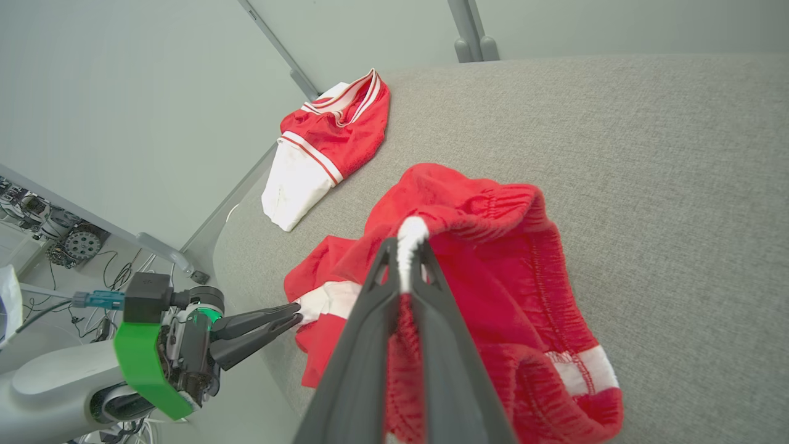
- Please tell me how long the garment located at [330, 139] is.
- About 22.7 centimeters, I think.
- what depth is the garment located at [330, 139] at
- The camera is 37.5 centimeters from the garment located at [330, 139].
